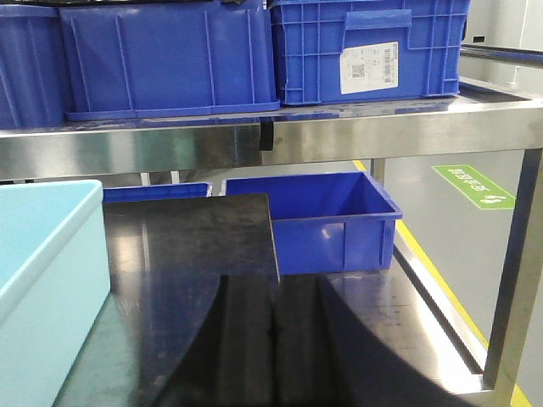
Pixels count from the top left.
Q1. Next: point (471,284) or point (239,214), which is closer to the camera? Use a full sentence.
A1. The nearer to the camera, of point (471,284) and point (239,214), is point (239,214).

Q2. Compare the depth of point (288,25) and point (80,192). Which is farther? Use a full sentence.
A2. Of point (288,25) and point (80,192), the one with the larger depth is point (288,25).

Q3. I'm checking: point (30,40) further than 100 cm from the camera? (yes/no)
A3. no

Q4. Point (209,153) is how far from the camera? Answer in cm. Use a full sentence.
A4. The range from the camera to point (209,153) is 55.4 cm.

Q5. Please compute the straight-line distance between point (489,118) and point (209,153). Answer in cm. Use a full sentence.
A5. The distance of point (489,118) from point (209,153) is about 37.6 cm.

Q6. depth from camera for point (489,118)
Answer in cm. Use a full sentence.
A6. The z-distance from the camera to point (489,118) is 56.3 cm.

